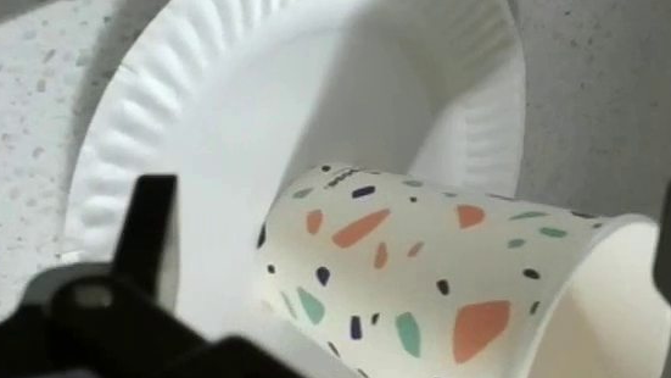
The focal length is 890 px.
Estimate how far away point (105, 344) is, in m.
0.10
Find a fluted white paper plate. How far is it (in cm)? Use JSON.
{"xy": [330, 53], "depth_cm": 30.6}
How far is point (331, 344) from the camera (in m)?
0.28
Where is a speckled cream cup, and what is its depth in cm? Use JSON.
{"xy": [476, 296], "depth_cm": 23.5}
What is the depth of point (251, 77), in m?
0.28
